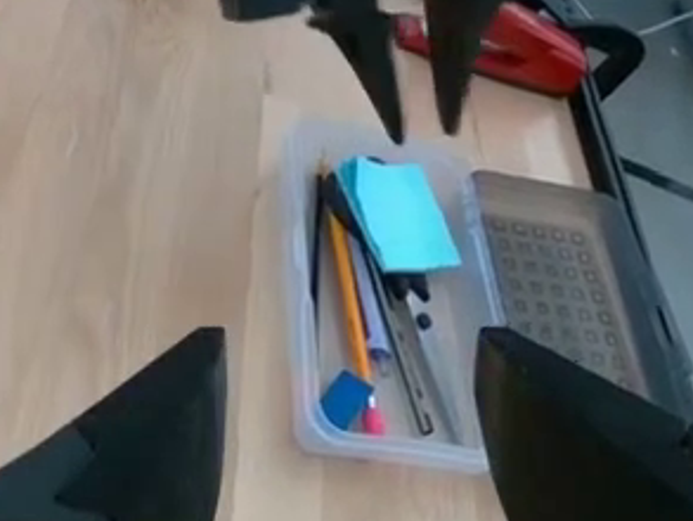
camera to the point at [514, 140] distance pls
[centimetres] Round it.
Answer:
Estimated at 64 cm.
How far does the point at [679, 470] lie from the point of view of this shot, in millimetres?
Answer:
Its depth is about 69 mm.
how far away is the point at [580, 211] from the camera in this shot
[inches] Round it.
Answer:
That's 24 in.
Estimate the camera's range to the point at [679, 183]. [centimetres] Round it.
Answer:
About 248 cm.
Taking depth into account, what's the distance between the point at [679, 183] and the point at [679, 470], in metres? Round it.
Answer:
It comes to 2.63 m.
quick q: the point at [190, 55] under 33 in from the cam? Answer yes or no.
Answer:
yes
